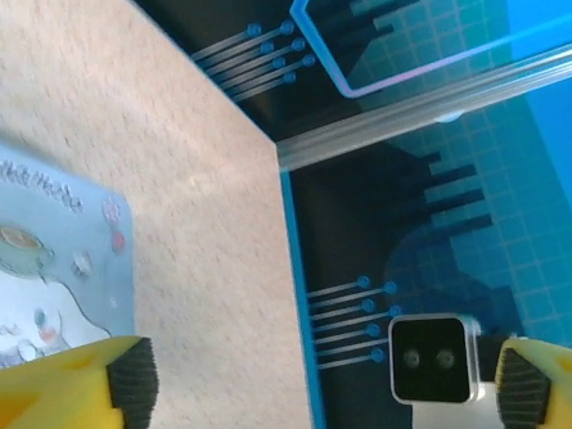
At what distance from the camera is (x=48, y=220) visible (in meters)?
0.265

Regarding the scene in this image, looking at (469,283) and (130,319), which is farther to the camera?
(469,283)

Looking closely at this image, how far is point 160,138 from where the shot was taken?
0.525m

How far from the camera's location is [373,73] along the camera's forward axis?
74.7 cm

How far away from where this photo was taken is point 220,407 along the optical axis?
0.497 metres

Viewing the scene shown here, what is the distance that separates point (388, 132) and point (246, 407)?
49.8 cm

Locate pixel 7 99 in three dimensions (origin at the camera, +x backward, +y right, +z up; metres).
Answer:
(-0.357, -0.196, 0.081)

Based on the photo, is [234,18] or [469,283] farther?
[469,283]

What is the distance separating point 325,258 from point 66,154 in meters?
0.504

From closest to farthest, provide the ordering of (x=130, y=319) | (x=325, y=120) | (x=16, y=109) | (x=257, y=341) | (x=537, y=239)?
1. (x=130, y=319)
2. (x=16, y=109)
3. (x=257, y=341)
4. (x=537, y=239)
5. (x=325, y=120)

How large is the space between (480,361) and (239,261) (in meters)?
0.405

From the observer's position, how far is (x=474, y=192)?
0.751m

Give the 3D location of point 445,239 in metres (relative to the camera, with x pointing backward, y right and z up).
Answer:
(-0.749, 0.242, -0.038)

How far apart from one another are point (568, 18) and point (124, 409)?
79.7 centimetres

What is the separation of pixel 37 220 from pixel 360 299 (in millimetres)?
585

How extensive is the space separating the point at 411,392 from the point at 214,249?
352 millimetres

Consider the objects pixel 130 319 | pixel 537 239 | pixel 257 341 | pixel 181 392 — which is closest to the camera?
pixel 130 319

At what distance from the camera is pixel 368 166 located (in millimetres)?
842

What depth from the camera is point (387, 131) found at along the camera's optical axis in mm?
832

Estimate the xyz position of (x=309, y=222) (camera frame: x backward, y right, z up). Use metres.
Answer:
(-0.859, 0.041, -0.013)

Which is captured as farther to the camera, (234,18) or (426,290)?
(426,290)

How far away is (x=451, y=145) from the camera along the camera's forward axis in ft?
2.587

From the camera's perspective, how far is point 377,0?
0.616 meters
